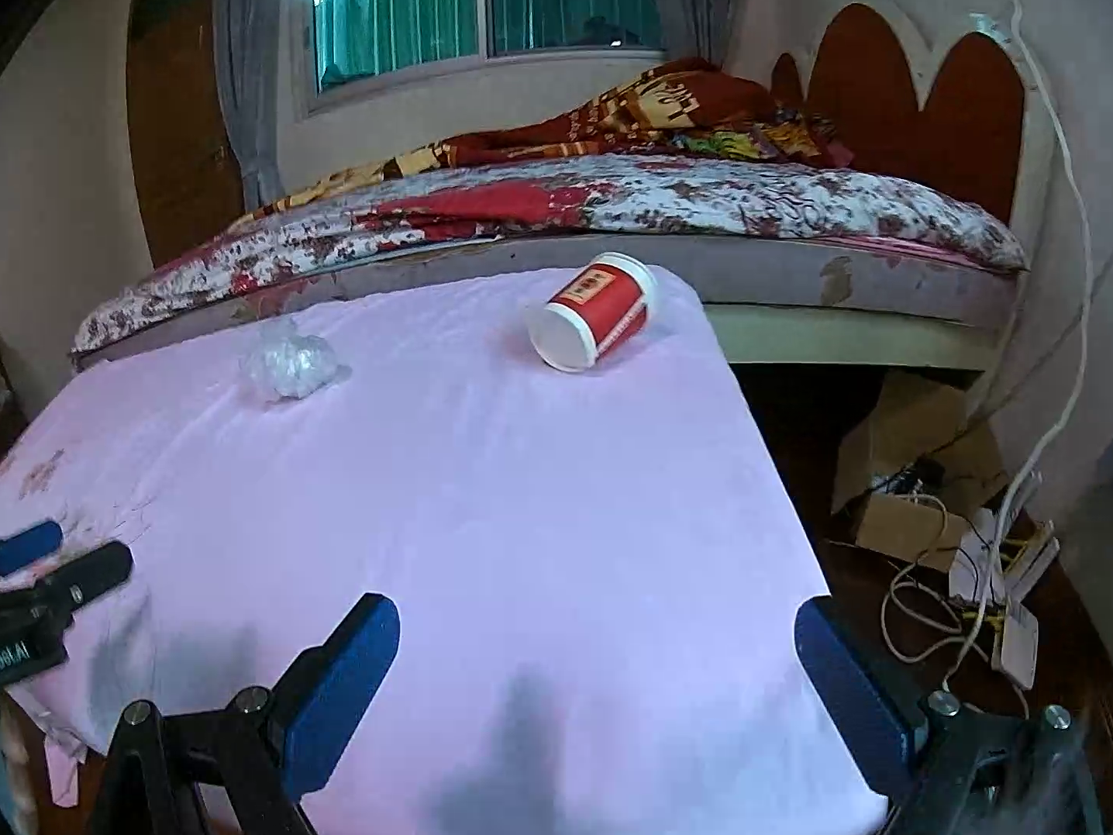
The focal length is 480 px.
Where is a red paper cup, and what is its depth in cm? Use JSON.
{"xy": [605, 305], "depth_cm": 31.0}
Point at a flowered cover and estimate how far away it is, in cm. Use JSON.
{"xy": [618, 193], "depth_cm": 54.7}
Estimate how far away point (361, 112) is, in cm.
144.9
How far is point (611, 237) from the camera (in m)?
0.545
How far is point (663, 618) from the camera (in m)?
0.181
